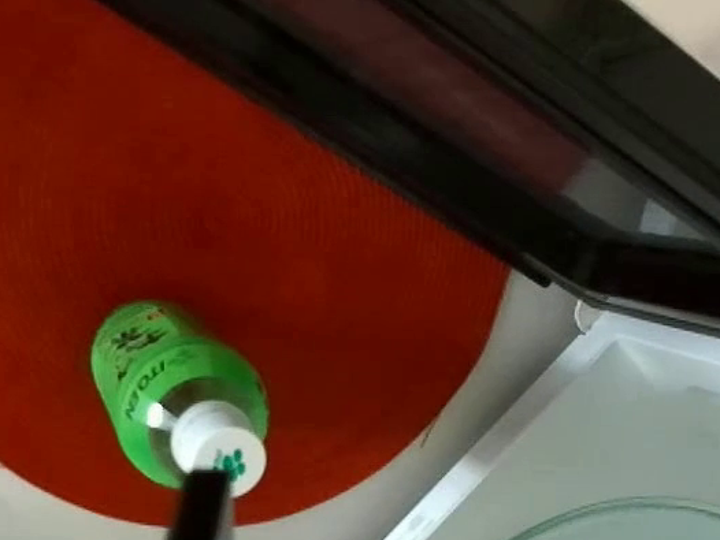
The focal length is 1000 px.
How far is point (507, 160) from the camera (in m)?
0.51
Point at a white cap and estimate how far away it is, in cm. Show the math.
Position in the image: (214, 443)
Edge pixels: (174, 422), (264, 464)
Size in pixels = sqrt((264 - 174)^2 + (464 - 422)^2) = 99 px
Actual size: about 4.0 cm
Depth = focal length * actual size / size in pixels = 1000 * 4.0 / 99 = 40.4 cm
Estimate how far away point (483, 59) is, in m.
0.30
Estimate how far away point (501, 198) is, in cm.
53.2
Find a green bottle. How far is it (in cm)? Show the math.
Position in the image: (184, 395)
Edge pixels: (115, 427), (254, 371)
Size in pixels = sqrt((254 - 115)^2 + (427 - 371)^2) = 150 px
Actual size: about 6.6 cm
Depth = focal length * actual size / size in pixels = 1000 * 6.6 / 150 = 44.0 cm
